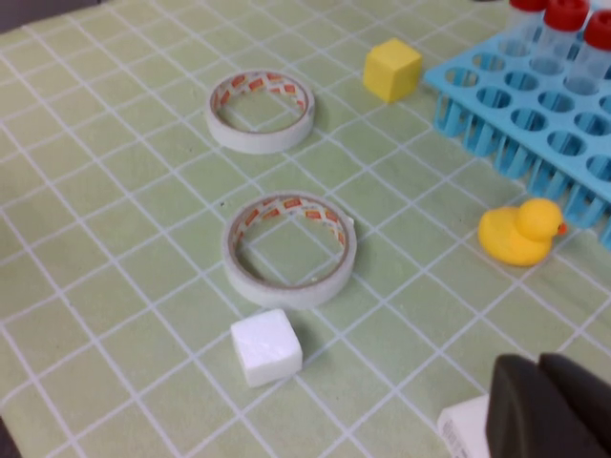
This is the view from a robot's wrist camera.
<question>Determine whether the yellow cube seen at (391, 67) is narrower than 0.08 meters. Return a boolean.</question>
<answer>True</answer>
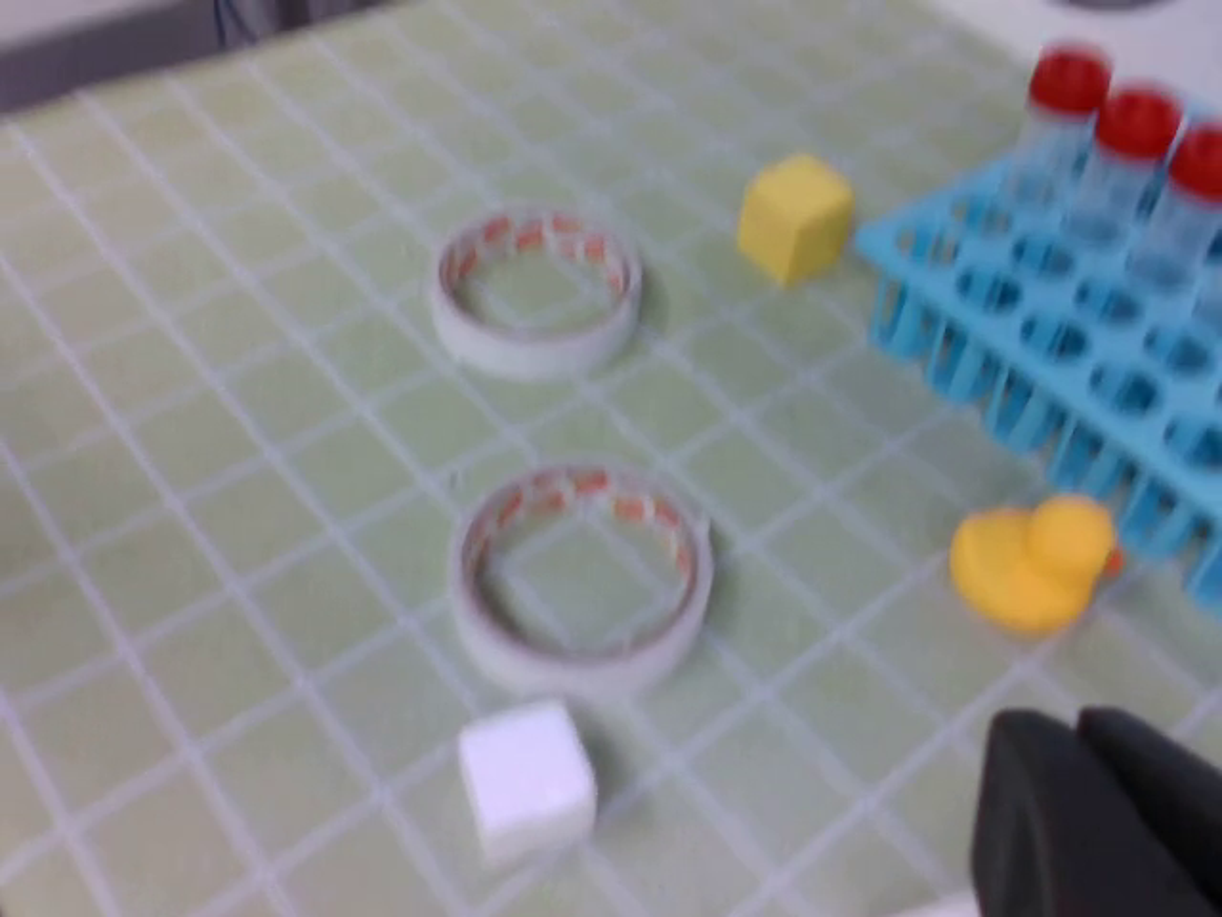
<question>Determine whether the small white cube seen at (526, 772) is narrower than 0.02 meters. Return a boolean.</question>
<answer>False</answer>
